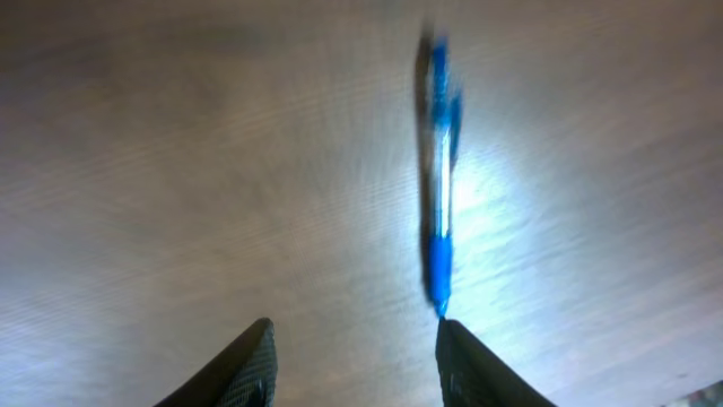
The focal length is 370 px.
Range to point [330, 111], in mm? 155 millimetres
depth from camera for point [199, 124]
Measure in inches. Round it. 6 inches
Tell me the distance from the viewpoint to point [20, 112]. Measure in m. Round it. 0.13 metres
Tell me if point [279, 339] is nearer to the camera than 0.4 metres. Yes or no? yes
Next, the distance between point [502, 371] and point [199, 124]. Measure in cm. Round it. 13 centimetres
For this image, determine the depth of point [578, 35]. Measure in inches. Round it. 7 inches
